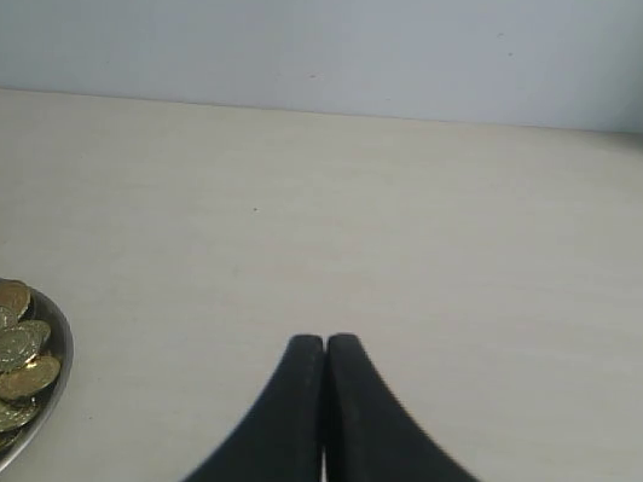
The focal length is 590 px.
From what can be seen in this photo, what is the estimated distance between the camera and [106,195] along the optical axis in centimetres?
51.3

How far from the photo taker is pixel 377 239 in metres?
0.46

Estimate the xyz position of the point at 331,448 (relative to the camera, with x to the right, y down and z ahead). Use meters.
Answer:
(0.002, 0.034, 0.100)

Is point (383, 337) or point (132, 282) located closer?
point (383, 337)

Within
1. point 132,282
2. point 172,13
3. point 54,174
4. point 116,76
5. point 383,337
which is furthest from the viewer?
point 116,76

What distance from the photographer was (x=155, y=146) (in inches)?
23.11

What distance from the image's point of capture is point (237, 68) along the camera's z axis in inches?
25.02

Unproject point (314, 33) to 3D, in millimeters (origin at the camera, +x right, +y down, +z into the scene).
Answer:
(-7, -211, 597)

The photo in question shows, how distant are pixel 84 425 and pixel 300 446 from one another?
280mm

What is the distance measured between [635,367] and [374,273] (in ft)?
0.56

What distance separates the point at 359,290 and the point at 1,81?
542 mm

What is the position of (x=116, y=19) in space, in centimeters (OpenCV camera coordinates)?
(-21.8, -23.5, 62.7)

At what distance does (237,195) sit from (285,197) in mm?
42

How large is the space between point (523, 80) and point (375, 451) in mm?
579

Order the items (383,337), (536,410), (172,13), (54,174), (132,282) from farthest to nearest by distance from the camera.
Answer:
(172,13), (54,174), (132,282), (383,337), (536,410)

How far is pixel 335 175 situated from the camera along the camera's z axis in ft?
1.78

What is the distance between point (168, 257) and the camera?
44.1 cm

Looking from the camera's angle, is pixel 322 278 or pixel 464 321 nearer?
pixel 464 321

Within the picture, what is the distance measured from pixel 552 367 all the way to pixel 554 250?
0.400 feet

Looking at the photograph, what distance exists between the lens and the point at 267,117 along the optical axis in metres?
0.65

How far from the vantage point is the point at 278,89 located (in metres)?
0.64

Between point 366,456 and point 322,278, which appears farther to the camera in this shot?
point 322,278

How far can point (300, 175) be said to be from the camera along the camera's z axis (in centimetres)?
54.1
